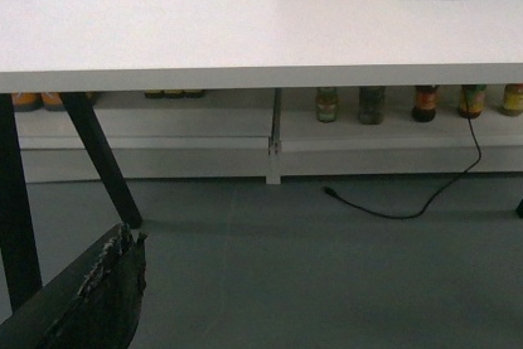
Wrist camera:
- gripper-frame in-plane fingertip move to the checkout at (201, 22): Left: 10 cm and down: 11 cm.
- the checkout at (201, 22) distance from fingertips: 44 cm.
